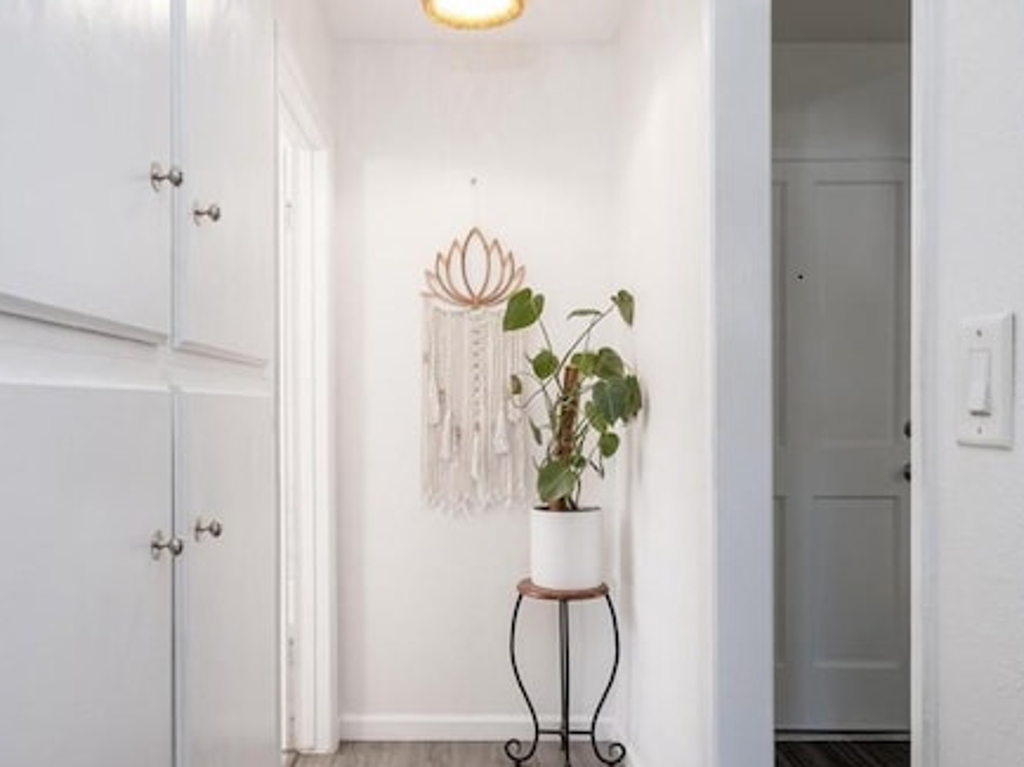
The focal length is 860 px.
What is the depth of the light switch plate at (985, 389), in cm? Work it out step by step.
Edges: (986, 315), (984, 448)
Physical span ≈ 12.9 cm
Span in pixels = √((986 - 984)² + (448 - 315)²) = 133 px
Distance from the camera = focal length × physical span / span in pixels = 860 × 12.9 / 133 = 83.4 cm
